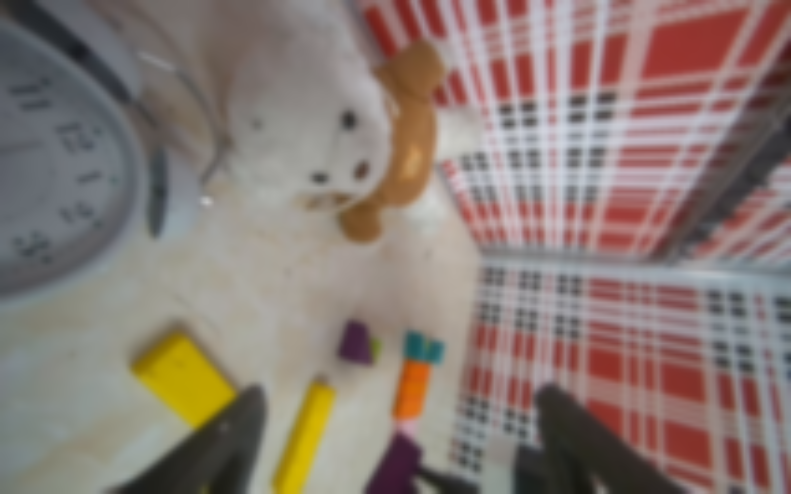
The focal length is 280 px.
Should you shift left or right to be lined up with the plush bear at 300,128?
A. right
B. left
B. left
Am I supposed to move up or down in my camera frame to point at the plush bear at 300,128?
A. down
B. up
B. up
